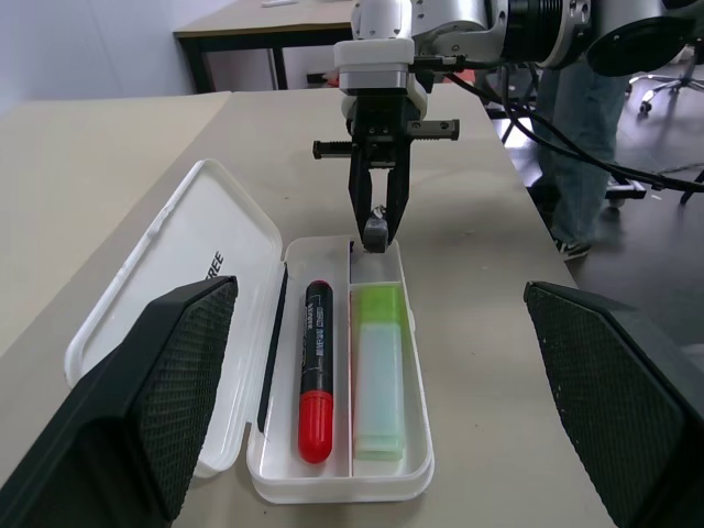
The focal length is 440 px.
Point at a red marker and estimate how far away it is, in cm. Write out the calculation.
Pixel: (315, 369)
Edges: (302, 371), (333, 372)
Apparent size = sqrt((333 - 302)**2 + (372 - 371)**2) = 31 px
Physical size ~ 1.7 cm
Distance = focal length * physical size / apparent size = 440 * 1.7 / 31 = 24.1 cm
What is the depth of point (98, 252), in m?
0.385
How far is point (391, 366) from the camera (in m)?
0.242
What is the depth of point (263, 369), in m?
0.260
